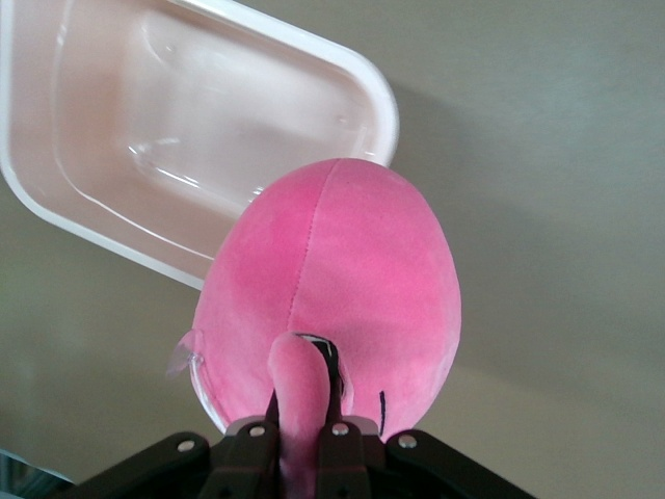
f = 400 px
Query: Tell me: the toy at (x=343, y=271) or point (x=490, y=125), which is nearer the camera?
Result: The toy at (x=343, y=271)
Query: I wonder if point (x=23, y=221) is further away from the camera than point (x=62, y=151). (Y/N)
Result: Y
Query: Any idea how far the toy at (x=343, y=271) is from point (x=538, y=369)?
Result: 0.432 m
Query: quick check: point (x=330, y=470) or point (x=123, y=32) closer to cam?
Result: Point (x=330, y=470)
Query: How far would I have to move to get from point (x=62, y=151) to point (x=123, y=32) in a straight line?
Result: 0.140 m
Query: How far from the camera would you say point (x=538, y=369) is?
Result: 0.499 m
